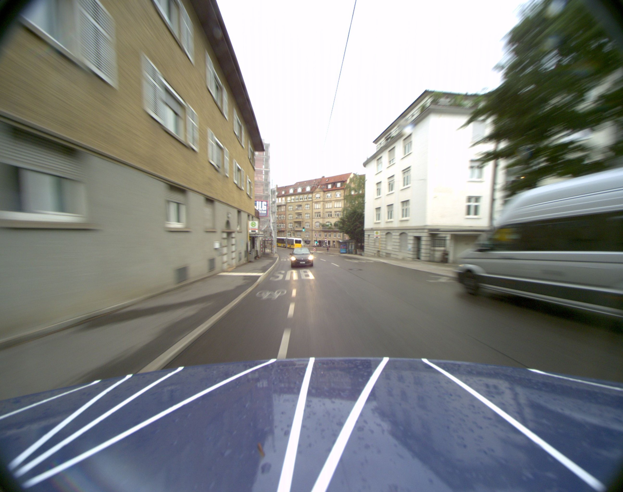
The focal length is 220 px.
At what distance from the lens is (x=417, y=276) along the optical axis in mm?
11345

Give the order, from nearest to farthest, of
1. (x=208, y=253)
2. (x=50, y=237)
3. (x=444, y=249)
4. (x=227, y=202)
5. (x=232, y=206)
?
(x=50, y=237), (x=208, y=253), (x=227, y=202), (x=232, y=206), (x=444, y=249)

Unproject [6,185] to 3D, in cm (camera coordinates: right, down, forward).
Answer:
(-496, -101, 355)

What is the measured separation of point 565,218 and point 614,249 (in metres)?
0.94

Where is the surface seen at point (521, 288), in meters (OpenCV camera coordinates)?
(4.94, 0.95, 5.18)

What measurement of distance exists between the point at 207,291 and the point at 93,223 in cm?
395

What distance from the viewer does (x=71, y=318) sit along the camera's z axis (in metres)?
4.00

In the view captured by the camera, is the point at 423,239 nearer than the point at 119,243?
No

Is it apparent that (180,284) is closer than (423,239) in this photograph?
Yes

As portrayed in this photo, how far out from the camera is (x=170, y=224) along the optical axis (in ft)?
24.2

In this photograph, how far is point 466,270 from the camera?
6.91 m

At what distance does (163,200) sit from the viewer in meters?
6.68

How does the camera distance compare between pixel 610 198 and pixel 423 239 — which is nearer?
pixel 610 198

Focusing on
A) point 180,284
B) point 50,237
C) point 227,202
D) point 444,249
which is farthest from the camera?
point 444,249

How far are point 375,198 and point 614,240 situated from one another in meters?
28.4

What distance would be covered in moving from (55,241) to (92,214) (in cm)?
88

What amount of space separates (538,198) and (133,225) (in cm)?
977

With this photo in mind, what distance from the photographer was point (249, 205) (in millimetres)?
18923

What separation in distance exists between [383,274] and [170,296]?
9.69 meters

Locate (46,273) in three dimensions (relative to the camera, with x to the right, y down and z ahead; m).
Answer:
(-4.41, 0.41, 3.62)

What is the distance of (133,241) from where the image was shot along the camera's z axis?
5489mm

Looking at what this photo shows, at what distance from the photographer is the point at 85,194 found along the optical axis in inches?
169

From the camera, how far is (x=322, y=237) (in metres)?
78.9
